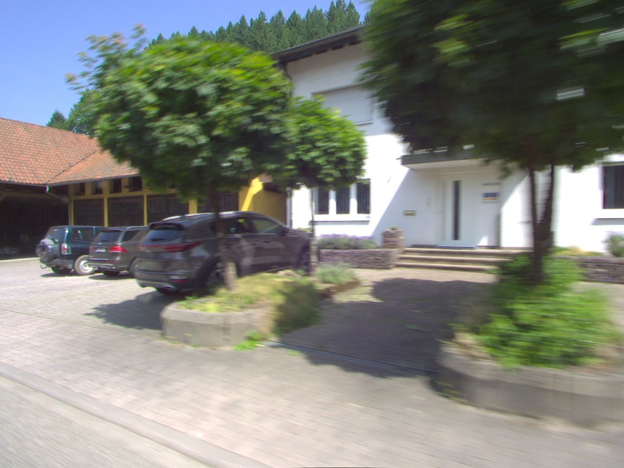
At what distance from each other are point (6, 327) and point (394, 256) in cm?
800

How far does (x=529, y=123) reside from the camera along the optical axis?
2.64m

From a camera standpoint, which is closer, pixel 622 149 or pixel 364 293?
pixel 622 149

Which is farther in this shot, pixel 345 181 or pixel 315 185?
pixel 315 185

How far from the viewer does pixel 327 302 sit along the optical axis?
6.49 m

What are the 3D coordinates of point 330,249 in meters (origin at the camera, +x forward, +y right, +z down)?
(11.15, 0.55, 0.44)

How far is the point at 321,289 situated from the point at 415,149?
327 cm

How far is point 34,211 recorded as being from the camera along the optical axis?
3215 centimetres

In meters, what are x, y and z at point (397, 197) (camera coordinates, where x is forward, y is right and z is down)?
(11.21, 2.53, -1.03)

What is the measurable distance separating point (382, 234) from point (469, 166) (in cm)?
289

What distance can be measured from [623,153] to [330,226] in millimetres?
8525

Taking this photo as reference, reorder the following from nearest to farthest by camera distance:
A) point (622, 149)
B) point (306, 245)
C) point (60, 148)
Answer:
point (622, 149) < point (306, 245) < point (60, 148)

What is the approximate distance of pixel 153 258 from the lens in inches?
285

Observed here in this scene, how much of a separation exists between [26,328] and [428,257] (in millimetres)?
8293

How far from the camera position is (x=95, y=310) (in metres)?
7.51

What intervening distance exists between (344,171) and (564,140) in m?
4.59

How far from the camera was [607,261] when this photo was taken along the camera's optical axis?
7.18 metres

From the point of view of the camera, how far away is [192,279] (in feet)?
23.0

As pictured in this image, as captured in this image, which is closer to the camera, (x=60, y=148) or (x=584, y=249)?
(x=584, y=249)

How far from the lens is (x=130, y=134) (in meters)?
4.64

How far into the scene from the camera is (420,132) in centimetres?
335

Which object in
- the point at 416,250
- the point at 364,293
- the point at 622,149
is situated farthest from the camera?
the point at 416,250

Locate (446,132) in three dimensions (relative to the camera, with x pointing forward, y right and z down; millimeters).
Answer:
(3541, 1272, -915)
